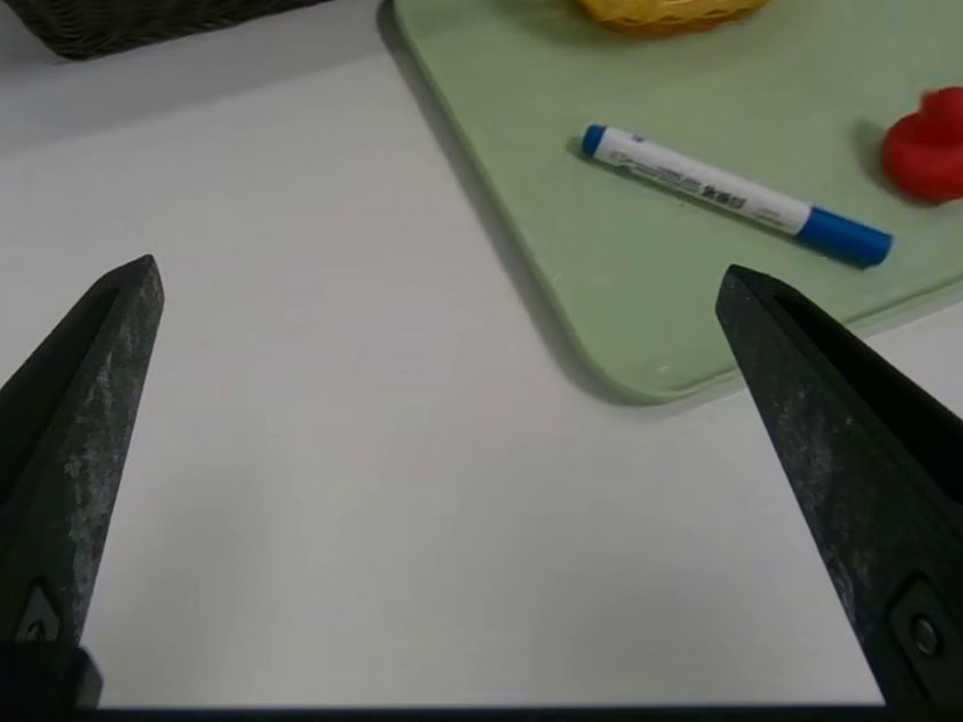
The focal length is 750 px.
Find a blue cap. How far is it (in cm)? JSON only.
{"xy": [846, 237], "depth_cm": 33.4}
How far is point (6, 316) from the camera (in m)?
0.310
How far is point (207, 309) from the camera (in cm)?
31.7
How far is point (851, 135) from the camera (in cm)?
38.0
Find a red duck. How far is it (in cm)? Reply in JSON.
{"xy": [935, 147], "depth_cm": 34.7}
